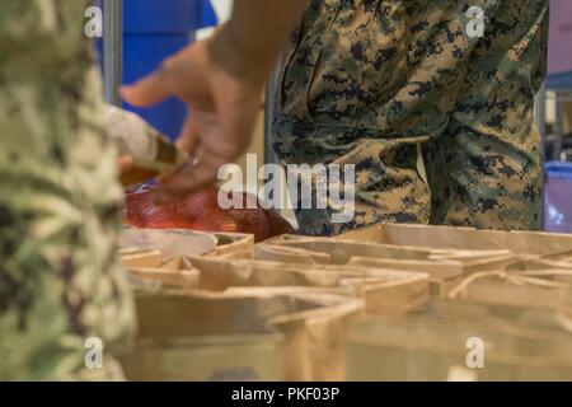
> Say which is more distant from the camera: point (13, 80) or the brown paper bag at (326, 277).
brown paper bag at (326, 277)
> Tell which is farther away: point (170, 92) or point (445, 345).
point (170, 92)
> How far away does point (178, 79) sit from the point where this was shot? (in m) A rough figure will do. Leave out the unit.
1.9
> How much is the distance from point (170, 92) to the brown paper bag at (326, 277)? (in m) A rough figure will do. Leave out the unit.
0.3
